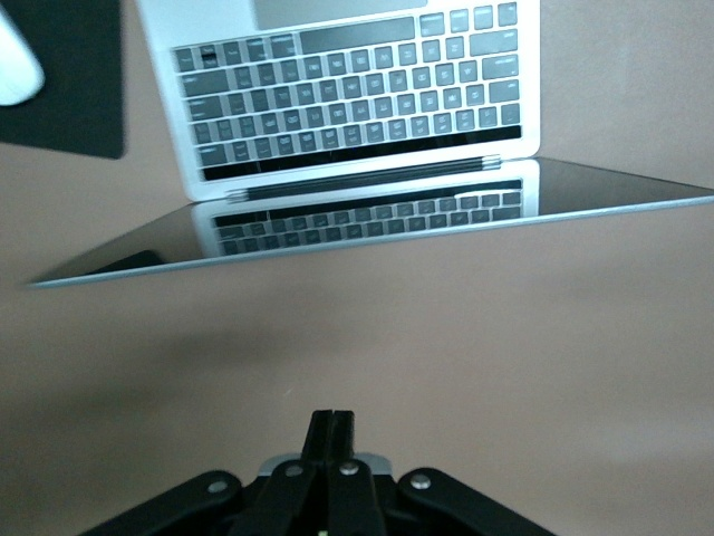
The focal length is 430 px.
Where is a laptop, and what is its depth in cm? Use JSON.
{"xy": [308, 101], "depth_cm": 34.9}
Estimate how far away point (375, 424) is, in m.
0.45
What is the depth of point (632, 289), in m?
0.41
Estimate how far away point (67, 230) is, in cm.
38.5
